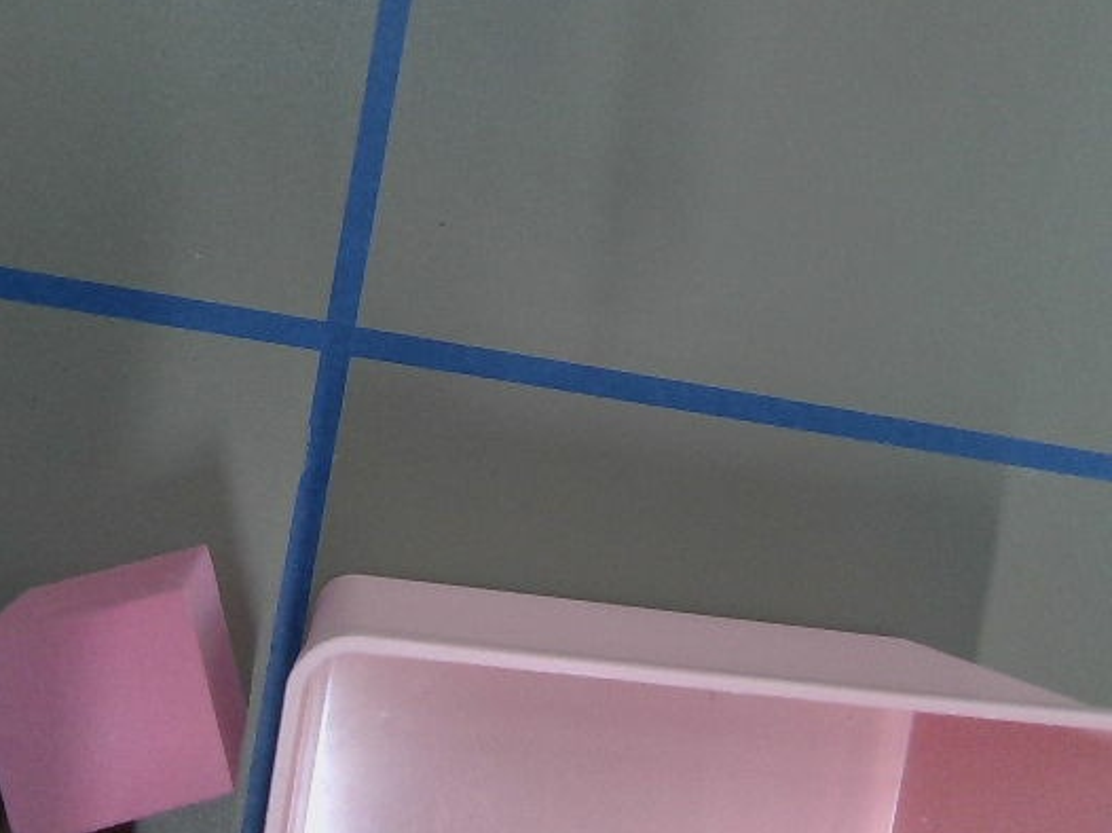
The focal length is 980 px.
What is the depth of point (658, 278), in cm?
33.9
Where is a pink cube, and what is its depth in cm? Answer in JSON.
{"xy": [106, 694], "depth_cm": 26.4}
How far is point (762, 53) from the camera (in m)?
0.34
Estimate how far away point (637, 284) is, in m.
0.34
